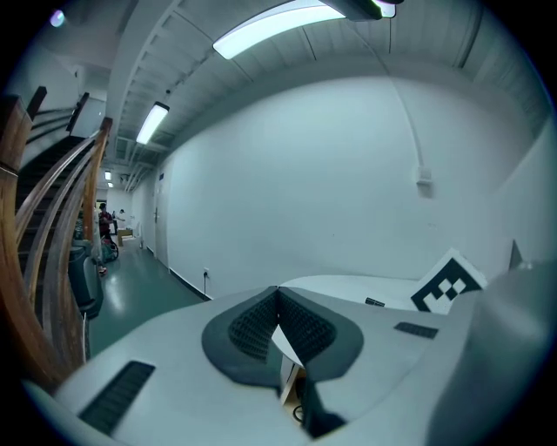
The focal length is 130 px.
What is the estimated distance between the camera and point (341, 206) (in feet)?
2.443

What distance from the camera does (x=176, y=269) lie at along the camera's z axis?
1802mm

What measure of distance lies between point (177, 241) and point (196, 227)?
68.0cm

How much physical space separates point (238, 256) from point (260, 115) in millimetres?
1327

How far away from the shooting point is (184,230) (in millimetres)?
1603

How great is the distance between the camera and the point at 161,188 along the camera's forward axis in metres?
2.226

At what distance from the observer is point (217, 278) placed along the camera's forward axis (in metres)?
1.255

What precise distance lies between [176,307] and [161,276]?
40.30 inches

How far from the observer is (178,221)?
1.695 meters

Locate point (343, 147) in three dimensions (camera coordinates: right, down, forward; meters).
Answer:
(0.423, -0.488, 0.735)

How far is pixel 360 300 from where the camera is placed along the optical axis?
431 mm

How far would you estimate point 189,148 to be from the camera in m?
1.658

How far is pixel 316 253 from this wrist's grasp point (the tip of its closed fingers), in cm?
75.1

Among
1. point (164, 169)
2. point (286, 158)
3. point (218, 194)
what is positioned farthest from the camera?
point (164, 169)

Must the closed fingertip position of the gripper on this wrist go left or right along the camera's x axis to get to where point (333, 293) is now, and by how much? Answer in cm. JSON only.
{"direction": "right", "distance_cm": 22.7}

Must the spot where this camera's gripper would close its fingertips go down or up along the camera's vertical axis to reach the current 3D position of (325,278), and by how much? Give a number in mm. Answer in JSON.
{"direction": "down", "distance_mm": 243}

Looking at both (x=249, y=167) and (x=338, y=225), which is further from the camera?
(x=249, y=167)

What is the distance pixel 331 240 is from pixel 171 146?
3376 mm

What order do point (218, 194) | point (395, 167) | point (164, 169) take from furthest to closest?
1. point (164, 169)
2. point (218, 194)
3. point (395, 167)

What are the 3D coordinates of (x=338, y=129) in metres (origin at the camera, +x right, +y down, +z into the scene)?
(0.416, -0.640, 0.743)

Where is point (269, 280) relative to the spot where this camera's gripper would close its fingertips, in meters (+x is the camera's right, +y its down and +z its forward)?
(-0.074, 0.386, 0.854)

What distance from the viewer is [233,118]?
121.0cm

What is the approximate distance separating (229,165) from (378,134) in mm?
1249

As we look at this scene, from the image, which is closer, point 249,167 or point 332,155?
point 332,155

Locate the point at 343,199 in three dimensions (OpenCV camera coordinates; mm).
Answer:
(393, -139, 741)

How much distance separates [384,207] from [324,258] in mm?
468

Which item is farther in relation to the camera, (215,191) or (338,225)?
(215,191)
